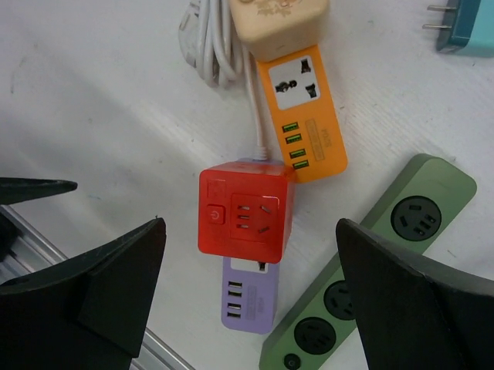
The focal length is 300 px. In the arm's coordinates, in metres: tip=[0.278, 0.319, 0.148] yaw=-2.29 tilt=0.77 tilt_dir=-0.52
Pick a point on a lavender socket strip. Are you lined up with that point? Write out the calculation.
Lavender socket strip: at (249, 304)
Going straight down, the gripper lands at: (264, 209)
Gap right in the image ≈ -0.023 m
Gap up in the image ≈ -0.101 m
Image right, in the arm's axes = (cos(yaw), sin(yaw)) = (cos(-2.29), sin(-2.29)) = (-0.659, -0.752)
Image up, in the arm's axes = (-sin(yaw), cos(yaw)) = (0.752, -0.659)
Move = gap right · image right + gap up · image up = -0.023 · (-0.659, -0.752) + (-0.101) · (0.752, -0.659) = (-0.061, 0.084) m
New position = tip + move = (0.278, 0.319) + (-0.061, 0.084) = (0.217, 0.403) m
Length of the move = √((-0.061)² + 0.084²) = 0.104 m
Lined up (within 0.02 m)? 0.104 ≥ 0.02, so no
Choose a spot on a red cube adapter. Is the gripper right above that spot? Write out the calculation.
Red cube adapter: at (245, 196)
Going straight down, the gripper lands at: (264, 209)
Gap right in the image ≈ -0.012 m
Gap up in the image ≈ 0.008 m
Image right, in the arm's axes = (cos(yaw), sin(yaw)) = (cos(-2.29), sin(-2.29)) = (-0.659, -0.752)
Image up, in the arm's axes = (-sin(yaw), cos(yaw)) = (0.752, -0.659)
Move = gap right · image right + gap up · image up = -0.012 · (-0.659, -0.752) + 0.008 · (0.752, -0.659) = (0.014, 0.004) m
New position = tip + move = (0.278, 0.319) + (0.014, 0.004) = (0.292, 0.323) m
Length of the move = √(0.014² + 0.004²) = 0.015 m
Lined up (within 0.02 m)? 0.015 < 0.02, so yes
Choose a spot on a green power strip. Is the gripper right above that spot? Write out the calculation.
Green power strip: at (431, 190)
Going straight down, the gripper lands at: (264, 209)
Gap right in the image ≈ 0.120 m
Gap up in the image ≈ 0.007 m
Image right, in the arm's axes = (cos(yaw), sin(yaw)) = (cos(-2.29), sin(-2.29)) = (-0.659, -0.752)
Image up, in the arm's axes = (-sin(yaw), cos(yaw)) = (0.752, -0.659)
Move = gap right · image right + gap up · image up = 0.120 · (-0.659, -0.752) + 0.007 · (0.752, -0.659) = (-0.074, -0.095) m
New position = tip + move = (0.278, 0.319) + (-0.074, -0.095) = (0.204, 0.224) m
Length of the move = √((-0.074)² + (-0.095)²) = 0.120 m
Lined up (within 0.02 m)? 0.120 ≥ 0.02, so no
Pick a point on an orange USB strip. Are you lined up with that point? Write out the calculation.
Orange USB strip: at (294, 80)
Going straight down, the gripper lands at: (264, 209)
Gap right in the image ≈ 0.014 m
Gap up in the image ≈ 0.091 m
Image right, in the arm's axes = (cos(yaw), sin(yaw)) = (cos(-2.29), sin(-2.29)) = (-0.659, -0.752)
Image up, in the arm's axes = (-sin(yaw), cos(yaw)) = (0.752, -0.659)
Move = gap right · image right + gap up · image up = 0.014 · (-0.659, -0.752) + 0.091 · (0.752, -0.659) = (0.059, -0.070) m
New position = tip + move = (0.278, 0.319) + (0.059, -0.070) = (0.337, 0.249) m
Length of the move = √(0.059² + (-0.070)²) = 0.092 m
Lined up (within 0.02 m)? 0.092 ≥ 0.02, so no
